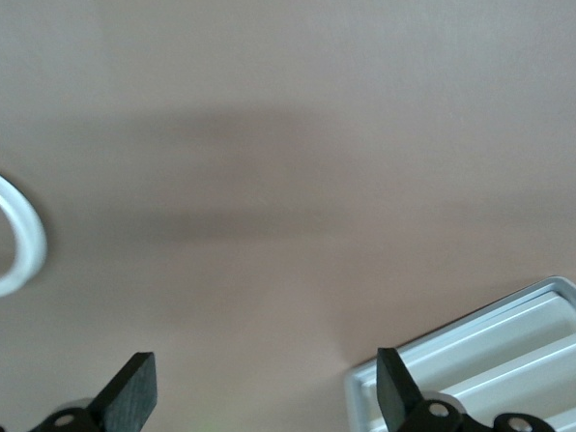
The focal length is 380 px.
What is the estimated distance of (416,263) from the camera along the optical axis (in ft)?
1.40

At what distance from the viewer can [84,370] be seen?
0.51m

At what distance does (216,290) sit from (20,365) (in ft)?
1.01

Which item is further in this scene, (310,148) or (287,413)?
(287,413)

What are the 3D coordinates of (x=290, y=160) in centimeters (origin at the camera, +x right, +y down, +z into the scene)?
(0.3, -5.7, 38.6)

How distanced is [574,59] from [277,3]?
0.903 feet

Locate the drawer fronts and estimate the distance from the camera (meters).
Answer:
[491,377], 0.375 meters

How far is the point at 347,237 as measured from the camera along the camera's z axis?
417 mm

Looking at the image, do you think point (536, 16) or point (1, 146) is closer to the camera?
point (536, 16)

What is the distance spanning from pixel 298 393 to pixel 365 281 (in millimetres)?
198

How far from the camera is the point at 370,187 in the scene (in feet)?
1.29

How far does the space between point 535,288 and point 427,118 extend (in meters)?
0.24

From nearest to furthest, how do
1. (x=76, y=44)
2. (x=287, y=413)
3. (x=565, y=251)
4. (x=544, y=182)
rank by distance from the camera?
(x=76, y=44) → (x=544, y=182) → (x=565, y=251) → (x=287, y=413)

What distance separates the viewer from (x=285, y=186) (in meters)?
0.40

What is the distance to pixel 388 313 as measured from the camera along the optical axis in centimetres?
45.3

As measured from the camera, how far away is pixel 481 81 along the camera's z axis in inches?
13.72

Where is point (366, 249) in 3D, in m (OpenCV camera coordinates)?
(0.089, 0.038, 0.421)

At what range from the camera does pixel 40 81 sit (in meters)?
0.37
